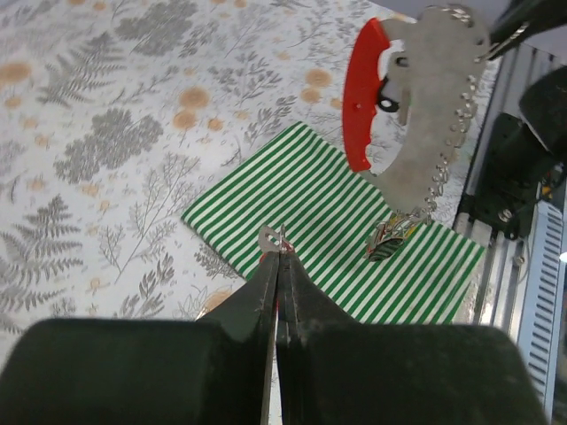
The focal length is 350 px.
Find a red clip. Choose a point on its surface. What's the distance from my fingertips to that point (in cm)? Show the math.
Where the fingertips would meet: pixel (276, 260), depth ≈ 14.9 cm
Red clip: pixel (363, 83), depth ≈ 22.3 cm
Ahead = object depth - fingertip depth = 22.3 - 14.9 = 7.4 cm
Right of the fingertips ≈ 5.5 cm
Down from the fingertips ≈ -10.5 cm
Total distance = √(ahead² + right² + down²) = √(7.4² + 5.5² + (-10.5)²) = 14.0 cm
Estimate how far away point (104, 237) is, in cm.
35.4
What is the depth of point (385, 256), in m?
0.32
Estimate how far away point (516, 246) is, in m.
0.40
